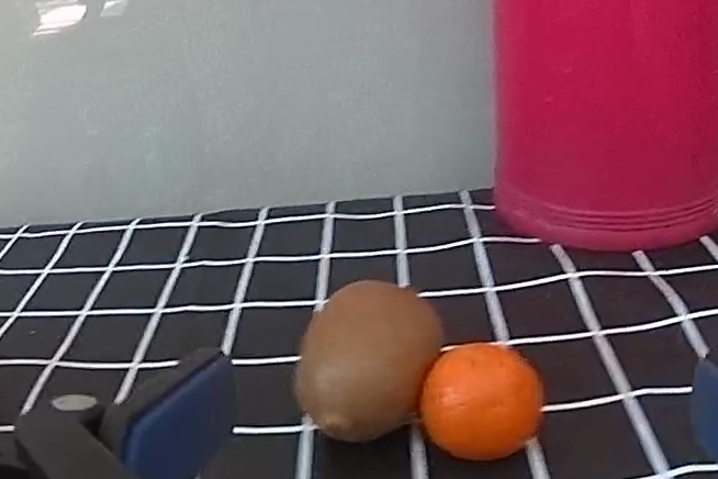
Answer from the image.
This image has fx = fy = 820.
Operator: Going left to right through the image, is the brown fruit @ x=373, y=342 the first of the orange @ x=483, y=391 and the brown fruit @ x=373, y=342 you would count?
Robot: yes
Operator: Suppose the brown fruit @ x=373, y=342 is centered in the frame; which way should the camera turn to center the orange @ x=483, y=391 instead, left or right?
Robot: right
